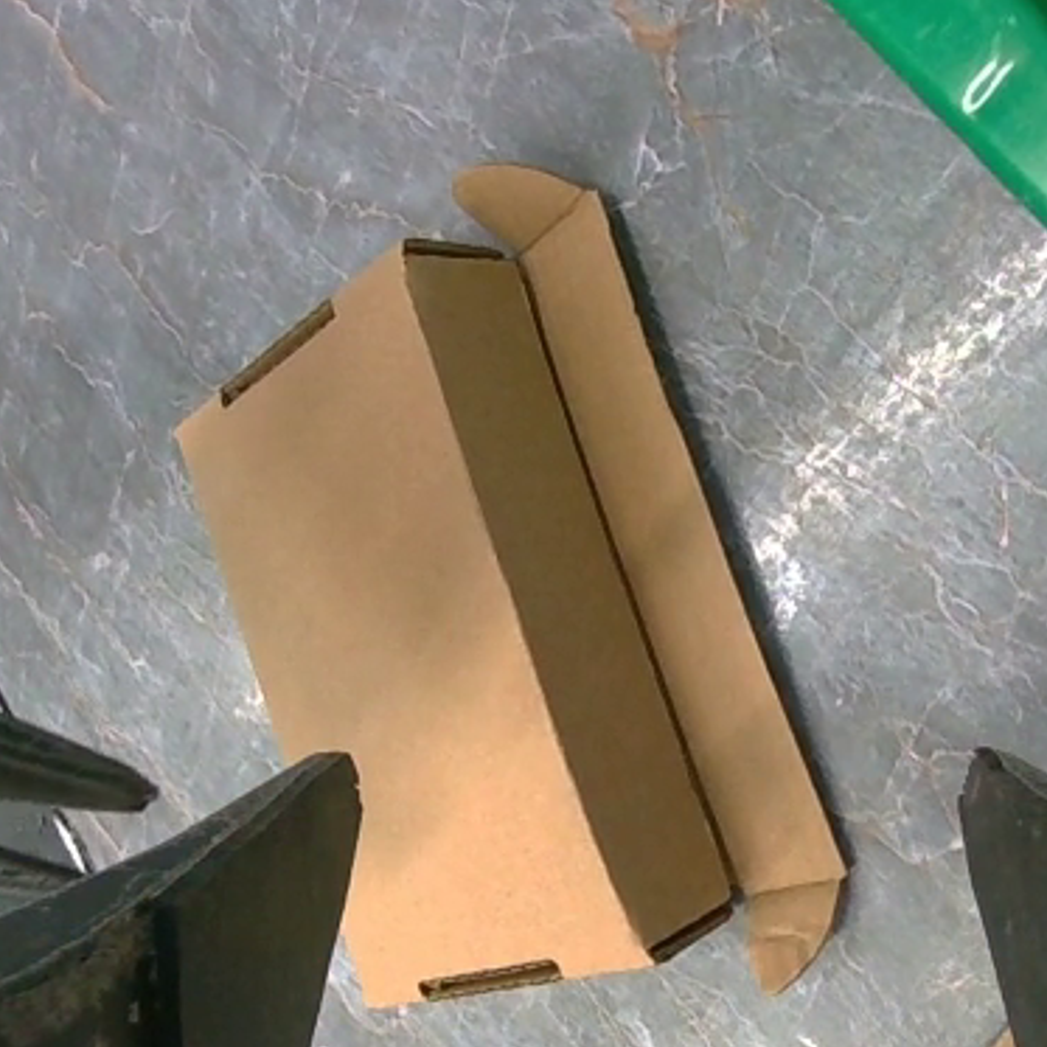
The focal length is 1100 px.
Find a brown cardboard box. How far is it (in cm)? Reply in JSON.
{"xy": [447, 489], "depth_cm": 18.8}
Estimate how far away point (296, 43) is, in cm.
23.3
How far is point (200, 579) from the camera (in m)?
0.284
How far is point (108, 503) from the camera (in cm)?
30.4
